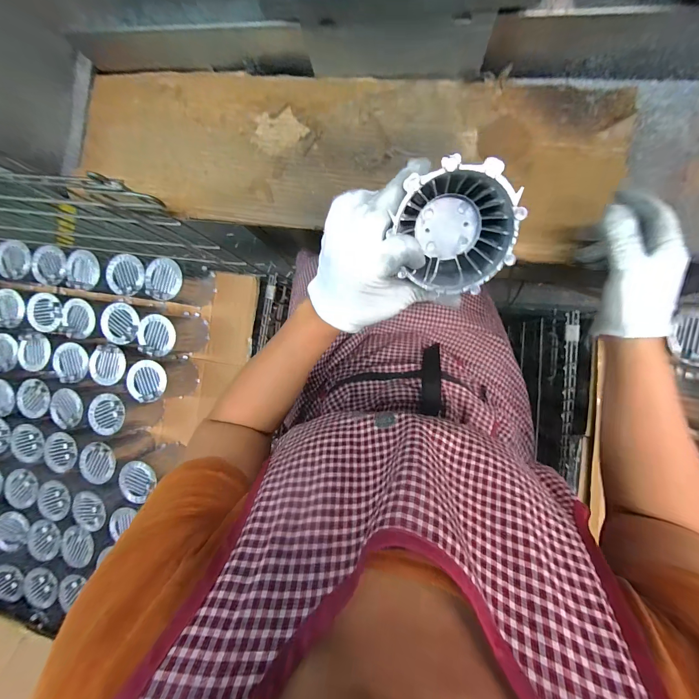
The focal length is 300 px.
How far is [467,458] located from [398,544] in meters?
0.106

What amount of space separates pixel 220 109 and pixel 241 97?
0.115 ft

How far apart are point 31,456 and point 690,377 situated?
53.79 inches

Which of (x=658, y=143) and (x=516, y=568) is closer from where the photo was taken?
(x=516, y=568)

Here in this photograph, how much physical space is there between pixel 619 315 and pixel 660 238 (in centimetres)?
7.2

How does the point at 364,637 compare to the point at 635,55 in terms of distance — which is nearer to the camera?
the point at 364,637

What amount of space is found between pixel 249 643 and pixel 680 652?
23.2 cm

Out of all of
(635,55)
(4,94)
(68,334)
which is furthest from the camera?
(68,334)

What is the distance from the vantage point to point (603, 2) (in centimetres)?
32.1

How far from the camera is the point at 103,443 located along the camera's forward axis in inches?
25.14

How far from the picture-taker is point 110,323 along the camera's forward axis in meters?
0.645

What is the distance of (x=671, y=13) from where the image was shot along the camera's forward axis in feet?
1.009

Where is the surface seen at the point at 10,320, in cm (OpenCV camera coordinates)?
(-74.8, -6.4, 66.7)

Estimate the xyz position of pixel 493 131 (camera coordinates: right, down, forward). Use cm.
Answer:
(17.5, -26.6, 36.9)

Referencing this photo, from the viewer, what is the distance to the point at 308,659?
0.160 metres

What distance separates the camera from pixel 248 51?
0.391 metres

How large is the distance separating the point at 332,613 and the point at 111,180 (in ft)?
1.527

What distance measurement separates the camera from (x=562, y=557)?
0.195 meters

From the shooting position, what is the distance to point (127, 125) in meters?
0.452

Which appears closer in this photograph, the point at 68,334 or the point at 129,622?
the point at 129,622

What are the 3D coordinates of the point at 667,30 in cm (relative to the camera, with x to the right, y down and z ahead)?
(33.7, -33.8, 32.0)

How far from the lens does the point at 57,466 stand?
0.666 meters

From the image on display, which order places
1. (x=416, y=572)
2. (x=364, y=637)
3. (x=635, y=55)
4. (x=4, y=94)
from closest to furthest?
(x=364, y=637) → (x=416, y=572) → (x=635, y=55) → (x=4, y=94)
